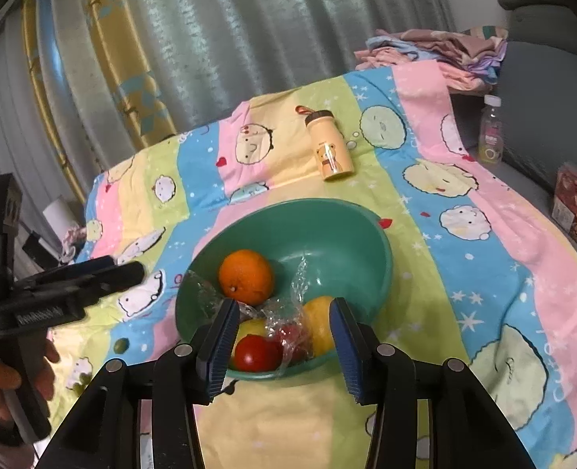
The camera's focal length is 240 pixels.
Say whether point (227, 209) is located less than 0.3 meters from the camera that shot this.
no
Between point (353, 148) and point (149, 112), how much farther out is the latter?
about 0.360 meters
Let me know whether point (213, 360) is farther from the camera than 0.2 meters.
no
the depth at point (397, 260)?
about 0.276 meters
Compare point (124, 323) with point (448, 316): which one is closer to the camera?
point (448, 316)
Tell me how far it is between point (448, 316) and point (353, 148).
about 0.411 meters
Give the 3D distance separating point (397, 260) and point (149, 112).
about 1.112 meters
